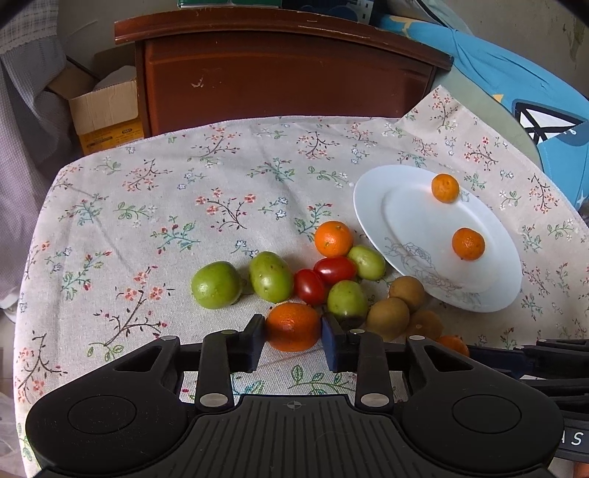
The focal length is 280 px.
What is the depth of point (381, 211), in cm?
25.4
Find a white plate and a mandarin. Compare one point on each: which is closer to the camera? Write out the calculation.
White plate: pixel (412, 228), depth ≈ 25.0 cm
Mandarin: pixel (293, 326), depth ≈ 14.1 cm
Compare the depths: 14.1 < 25.0
Answer: mandarin
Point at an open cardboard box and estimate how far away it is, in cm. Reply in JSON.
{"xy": [103, 110], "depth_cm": 32.1}
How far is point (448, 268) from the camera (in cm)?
22.2
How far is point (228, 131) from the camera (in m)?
0.314
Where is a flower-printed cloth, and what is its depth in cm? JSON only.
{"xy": [147, 205], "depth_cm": 22.8}
